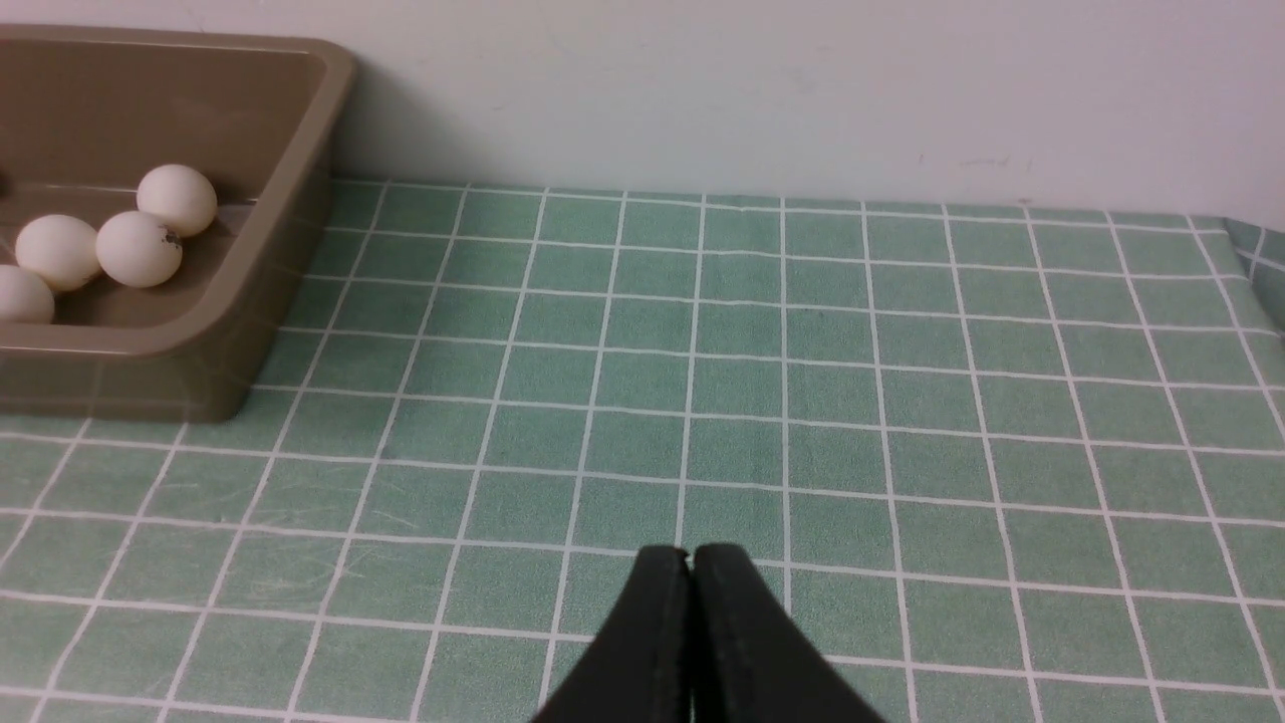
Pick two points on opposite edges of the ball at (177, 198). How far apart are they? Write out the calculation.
True span ~ 3.5 cm
Edges: (163, 222), (195, 170)
Span in the image = sqrt((195 - 163)**2 + (222 - 170)**2) = 61 px
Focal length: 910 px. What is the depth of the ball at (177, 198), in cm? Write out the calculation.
Depth = focal length * true span / span in the image = 910 * 3.5 / 61 = 52.2 cm
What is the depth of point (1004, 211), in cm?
55.2
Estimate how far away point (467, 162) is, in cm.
55.7
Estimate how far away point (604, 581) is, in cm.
39.3
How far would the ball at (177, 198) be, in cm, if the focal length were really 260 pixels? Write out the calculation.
Depth = focal length * true span / span in the image = 260 * 3.5 / 61 = 14.9 cm
